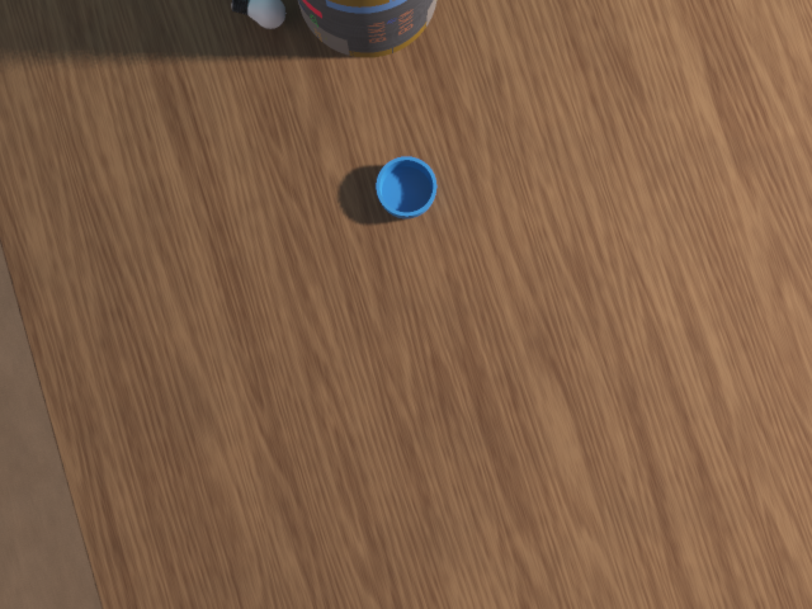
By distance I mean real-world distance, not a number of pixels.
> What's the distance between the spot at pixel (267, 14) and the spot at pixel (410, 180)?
172 mm.
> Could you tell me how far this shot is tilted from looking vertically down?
5 degrees.
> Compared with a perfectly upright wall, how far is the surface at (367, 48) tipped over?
1 degree.
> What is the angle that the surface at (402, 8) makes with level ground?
90 degrees.
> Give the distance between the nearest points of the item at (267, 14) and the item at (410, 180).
144 mm.
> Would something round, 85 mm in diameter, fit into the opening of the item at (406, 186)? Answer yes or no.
No.
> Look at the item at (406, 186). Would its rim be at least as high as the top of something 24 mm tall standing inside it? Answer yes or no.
No.
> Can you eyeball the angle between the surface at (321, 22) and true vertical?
1 degree.
